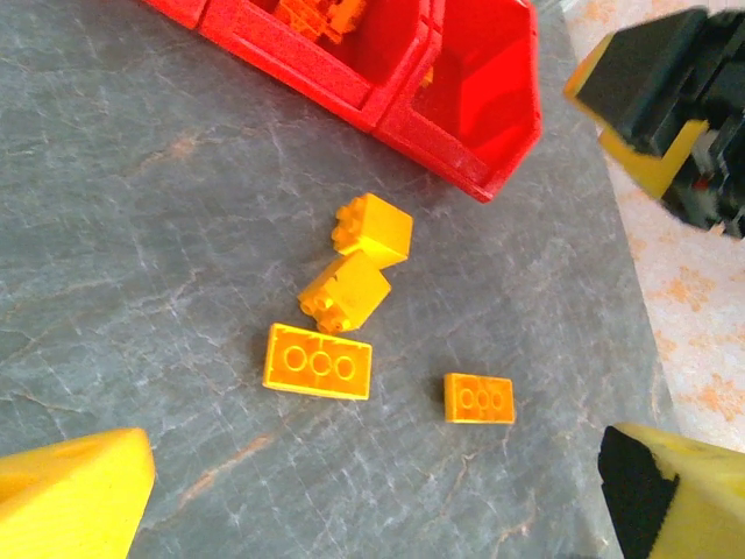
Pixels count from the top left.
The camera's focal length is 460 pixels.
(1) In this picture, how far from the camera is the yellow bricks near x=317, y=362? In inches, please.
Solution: 9.9 in
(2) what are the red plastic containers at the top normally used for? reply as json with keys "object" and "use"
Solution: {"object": "red plastic bins", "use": "holding and sorting small parts"}
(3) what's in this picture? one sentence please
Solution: four yellow-orange toy bricks lie on a grey stone-look surface near red plastic bins, with parts of a yellow and black gripper at the edges.
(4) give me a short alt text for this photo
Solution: toy bricks scattered on a grey marbled surface beside red bins.
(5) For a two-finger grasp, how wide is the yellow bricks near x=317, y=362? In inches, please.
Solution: 1.3 in
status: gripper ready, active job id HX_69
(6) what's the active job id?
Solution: it's HX_69
